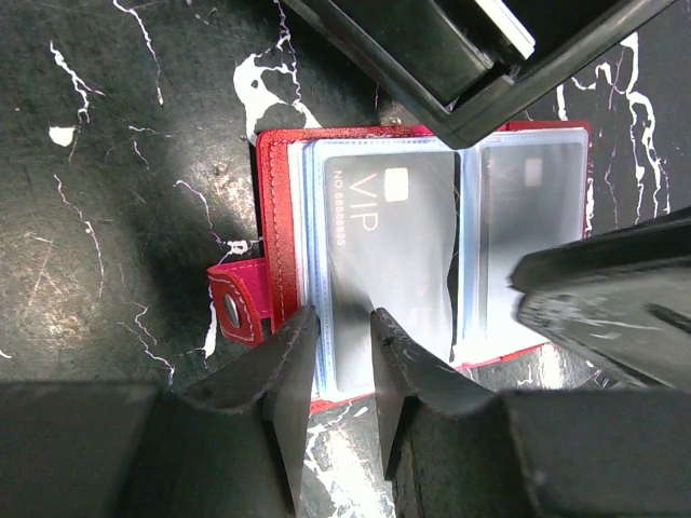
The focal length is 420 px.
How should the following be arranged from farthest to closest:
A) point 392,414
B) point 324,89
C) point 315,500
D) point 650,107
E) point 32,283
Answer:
point 650,107
point 315,500
point 324,89
point 32,283
point 392,414

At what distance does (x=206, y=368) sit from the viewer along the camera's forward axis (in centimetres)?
14.4

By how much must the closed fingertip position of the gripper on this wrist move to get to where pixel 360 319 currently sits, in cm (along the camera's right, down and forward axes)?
(0.7, 0.1, 0.3)

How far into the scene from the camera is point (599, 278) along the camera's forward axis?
12.5 centimetres

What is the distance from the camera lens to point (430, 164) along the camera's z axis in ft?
0.50

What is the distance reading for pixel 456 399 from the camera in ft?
0.23

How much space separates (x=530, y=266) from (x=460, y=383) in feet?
0.29

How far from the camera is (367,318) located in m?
0.15

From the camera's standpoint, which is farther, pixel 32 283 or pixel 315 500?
pixel 315 500

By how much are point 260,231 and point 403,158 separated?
55 millimetres

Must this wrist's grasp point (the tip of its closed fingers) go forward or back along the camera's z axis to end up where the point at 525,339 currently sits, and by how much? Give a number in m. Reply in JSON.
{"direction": "forward", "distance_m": 0.039}

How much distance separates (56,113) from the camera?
113 mm

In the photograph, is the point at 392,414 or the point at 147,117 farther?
the point at 147,117

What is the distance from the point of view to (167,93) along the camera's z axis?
12.3 centimetres

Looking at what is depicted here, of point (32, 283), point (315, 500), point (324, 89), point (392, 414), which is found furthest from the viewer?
point (315, 500)

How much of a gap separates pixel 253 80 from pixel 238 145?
0.02 m

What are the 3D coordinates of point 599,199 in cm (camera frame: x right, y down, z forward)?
(12.8, -3.2, 21.1)

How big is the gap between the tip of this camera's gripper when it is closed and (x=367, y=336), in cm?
1.3

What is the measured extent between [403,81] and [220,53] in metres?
0.06

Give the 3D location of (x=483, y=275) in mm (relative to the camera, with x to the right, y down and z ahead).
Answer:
(55, 5, 171)

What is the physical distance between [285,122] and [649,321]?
0.13 meters

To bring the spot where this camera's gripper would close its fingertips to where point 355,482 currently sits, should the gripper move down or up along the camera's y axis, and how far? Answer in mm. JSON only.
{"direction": "down", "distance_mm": 76}

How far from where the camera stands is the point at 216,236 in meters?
0.14

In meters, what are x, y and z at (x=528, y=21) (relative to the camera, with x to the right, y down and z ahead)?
(0.046, -0.061, 0.105)

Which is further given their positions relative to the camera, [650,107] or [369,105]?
[650,107]

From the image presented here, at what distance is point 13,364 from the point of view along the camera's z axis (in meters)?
0.12

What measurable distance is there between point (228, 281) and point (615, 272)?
0.382 ft
